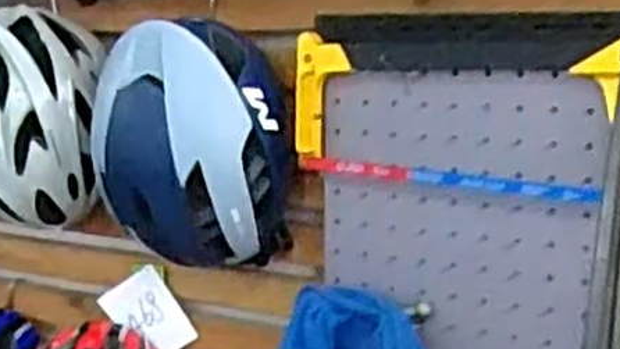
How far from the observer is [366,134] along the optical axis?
39.84 inches

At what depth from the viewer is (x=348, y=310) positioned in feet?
3.29

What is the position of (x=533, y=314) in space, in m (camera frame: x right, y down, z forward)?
(0.205, 0.129, 0.971)

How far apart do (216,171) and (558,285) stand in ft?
1.10

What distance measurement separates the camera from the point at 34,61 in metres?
1.11

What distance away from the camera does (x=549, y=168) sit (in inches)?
37.18

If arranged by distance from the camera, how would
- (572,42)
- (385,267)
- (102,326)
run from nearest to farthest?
(572,42) < (385,267) < (102,326)

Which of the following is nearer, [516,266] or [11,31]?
[516,266]

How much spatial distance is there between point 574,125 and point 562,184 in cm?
5.4

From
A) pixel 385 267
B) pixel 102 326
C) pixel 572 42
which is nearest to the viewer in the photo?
pixel 572 42

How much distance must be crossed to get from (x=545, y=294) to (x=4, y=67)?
0.62m

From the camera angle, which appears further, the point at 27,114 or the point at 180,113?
the point at 27,114

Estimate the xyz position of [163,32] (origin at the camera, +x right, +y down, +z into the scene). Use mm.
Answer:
(-147, -142, 1020)

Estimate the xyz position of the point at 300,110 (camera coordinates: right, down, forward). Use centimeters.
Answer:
(-0.9, -6.3, 101.8)

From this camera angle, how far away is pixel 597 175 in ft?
3.01

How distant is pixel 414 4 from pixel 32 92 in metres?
0.43

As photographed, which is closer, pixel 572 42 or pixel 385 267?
pixel 572 42

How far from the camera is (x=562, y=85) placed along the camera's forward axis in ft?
3.04

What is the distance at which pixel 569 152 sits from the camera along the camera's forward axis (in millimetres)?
934

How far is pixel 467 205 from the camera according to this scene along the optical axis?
3.235ft

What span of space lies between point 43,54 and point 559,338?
0.61 metres

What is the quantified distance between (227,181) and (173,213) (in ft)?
0.21

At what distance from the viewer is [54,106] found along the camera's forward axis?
1.12 metres
